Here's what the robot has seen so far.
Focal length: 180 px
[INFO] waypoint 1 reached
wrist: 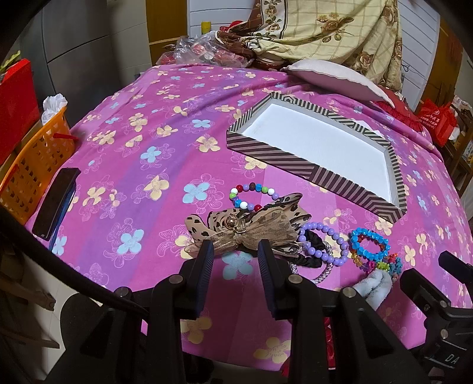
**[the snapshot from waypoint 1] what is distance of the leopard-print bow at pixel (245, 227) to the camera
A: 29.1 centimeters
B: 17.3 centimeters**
B

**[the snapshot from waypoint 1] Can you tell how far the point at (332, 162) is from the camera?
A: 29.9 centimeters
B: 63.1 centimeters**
A

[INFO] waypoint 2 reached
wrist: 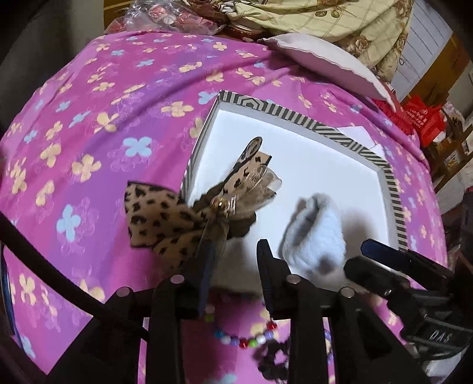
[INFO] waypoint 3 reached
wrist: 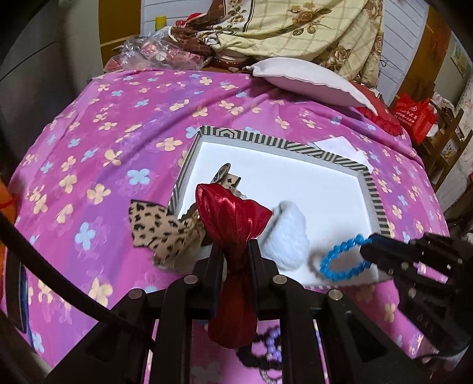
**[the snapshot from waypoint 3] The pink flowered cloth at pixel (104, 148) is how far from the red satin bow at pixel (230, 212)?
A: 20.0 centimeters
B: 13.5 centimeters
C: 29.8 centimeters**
C

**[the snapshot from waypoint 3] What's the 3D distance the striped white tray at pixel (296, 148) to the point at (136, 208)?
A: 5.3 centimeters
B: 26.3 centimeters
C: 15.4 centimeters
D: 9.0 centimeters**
B

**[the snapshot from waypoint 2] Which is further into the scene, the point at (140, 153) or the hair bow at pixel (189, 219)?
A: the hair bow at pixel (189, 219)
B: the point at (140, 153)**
B

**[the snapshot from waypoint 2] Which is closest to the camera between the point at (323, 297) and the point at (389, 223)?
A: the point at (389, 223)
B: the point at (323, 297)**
B

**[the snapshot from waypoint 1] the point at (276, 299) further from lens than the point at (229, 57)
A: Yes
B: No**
B

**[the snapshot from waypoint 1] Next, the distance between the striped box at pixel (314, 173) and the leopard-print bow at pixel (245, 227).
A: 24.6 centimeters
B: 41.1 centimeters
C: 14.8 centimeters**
C

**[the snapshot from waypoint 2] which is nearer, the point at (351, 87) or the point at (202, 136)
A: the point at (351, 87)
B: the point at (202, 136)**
B

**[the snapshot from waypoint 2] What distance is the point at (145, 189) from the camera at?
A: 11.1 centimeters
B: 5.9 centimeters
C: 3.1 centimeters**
A

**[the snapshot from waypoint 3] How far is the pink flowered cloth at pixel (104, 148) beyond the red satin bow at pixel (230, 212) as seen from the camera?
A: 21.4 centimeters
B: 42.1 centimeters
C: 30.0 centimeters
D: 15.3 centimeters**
D

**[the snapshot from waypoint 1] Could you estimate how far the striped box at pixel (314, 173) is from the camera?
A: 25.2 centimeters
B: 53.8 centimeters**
A

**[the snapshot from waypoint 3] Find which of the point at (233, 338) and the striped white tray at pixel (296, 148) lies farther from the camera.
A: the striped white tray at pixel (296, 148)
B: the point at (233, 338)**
A

